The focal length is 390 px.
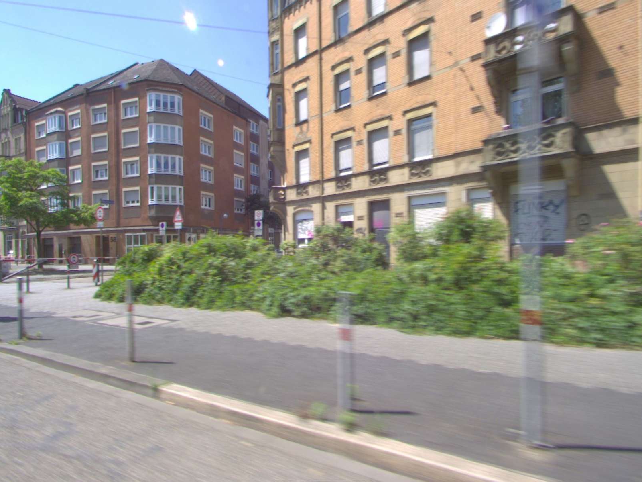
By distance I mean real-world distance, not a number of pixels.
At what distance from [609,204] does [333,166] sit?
1248 cm

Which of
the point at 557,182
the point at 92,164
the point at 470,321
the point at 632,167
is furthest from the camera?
the point at 92,164

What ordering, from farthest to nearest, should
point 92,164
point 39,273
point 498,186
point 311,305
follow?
1. point 92,164
2. point 39,273
3. point 498,186
4. point 311,305

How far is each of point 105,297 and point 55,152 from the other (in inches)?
1564

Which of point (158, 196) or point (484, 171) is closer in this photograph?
point (484, 171)

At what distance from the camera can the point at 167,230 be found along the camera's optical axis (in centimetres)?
3515

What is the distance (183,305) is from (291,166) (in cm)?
1532

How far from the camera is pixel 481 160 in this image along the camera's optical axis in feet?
49.2

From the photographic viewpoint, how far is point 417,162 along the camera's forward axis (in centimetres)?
1716

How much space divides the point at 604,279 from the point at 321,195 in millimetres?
16013

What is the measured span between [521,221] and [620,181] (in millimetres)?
3079

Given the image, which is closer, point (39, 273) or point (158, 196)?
point (39, 273)

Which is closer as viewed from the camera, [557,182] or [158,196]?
[557,182]

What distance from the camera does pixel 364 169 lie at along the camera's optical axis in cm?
1947

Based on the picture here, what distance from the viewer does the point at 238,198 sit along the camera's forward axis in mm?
46504

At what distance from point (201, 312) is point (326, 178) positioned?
13.9m

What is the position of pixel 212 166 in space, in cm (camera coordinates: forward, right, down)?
(4209, -1154, -761)

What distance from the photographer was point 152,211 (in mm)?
35818

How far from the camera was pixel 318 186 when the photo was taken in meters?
21.8

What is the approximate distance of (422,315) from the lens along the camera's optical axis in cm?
667

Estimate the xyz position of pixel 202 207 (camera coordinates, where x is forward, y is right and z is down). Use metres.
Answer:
(40.36, -12.16, -3.25)

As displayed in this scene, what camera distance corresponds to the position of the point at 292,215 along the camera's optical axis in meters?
23.5

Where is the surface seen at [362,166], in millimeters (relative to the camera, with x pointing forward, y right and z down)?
(19578, 2039, -3559)
